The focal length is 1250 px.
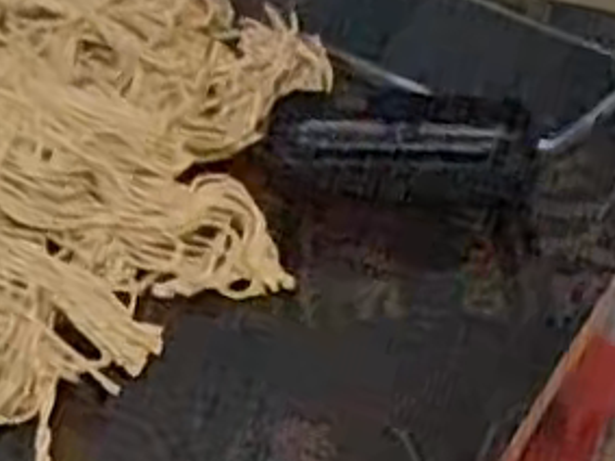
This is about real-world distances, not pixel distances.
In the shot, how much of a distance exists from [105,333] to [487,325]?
14.1 cm

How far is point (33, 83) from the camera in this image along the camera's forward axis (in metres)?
0.499

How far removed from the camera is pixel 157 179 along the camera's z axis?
49.1cm

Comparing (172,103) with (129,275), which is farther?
(172,103)

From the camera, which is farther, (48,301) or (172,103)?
(172,103)

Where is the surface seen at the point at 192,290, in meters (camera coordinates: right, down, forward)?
(-0.044, 0.023, 0.470)

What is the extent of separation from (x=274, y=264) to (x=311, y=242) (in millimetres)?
21

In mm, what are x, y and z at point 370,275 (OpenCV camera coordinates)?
(24, 17, 482)

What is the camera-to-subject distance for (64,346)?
17.06 inches

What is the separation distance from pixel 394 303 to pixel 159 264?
9.0cm

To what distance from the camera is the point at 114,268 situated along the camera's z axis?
467mm

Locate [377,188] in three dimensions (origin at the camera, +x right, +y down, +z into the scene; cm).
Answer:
(2.8, -1.7, 51.0)

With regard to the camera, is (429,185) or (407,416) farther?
(429,185)

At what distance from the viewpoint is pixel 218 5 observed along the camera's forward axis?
0.602 m

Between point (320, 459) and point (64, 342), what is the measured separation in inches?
3.88

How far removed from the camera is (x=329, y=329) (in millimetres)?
466

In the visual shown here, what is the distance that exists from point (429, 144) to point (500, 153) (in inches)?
1.17

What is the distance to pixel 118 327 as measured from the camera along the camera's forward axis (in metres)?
0.451

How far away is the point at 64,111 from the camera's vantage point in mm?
496

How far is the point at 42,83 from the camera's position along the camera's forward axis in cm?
50.1
